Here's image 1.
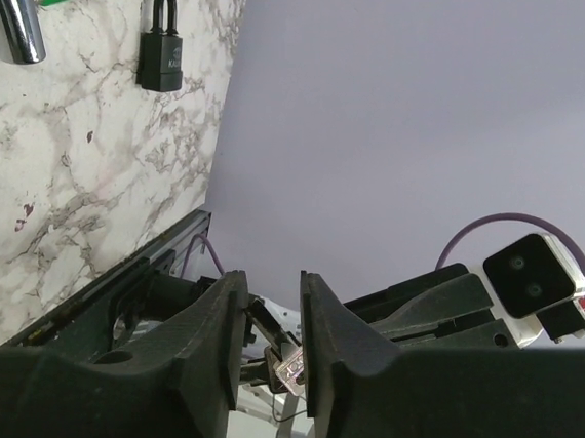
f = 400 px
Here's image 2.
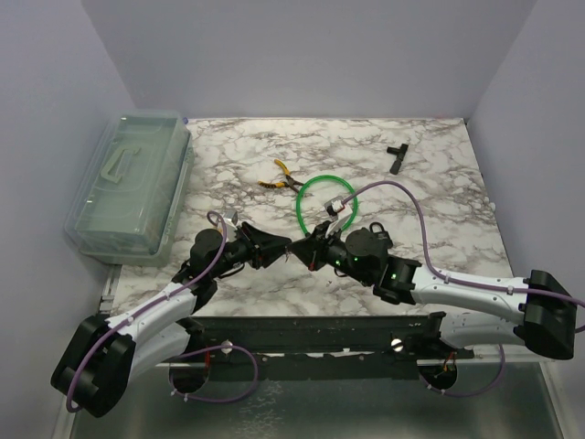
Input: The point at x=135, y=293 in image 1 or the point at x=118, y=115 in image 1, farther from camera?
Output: The point at x=135, y=293 in image 1.
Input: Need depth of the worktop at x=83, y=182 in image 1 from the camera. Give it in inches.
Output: 12.6 inches.
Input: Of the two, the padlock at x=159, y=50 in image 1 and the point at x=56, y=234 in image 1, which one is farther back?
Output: The padlock at x=159, y=50 in image 1.
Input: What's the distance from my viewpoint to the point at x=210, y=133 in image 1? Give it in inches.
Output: 27.5 inches.
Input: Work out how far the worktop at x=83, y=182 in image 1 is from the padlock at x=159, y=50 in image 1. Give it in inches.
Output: 5.3 inches.
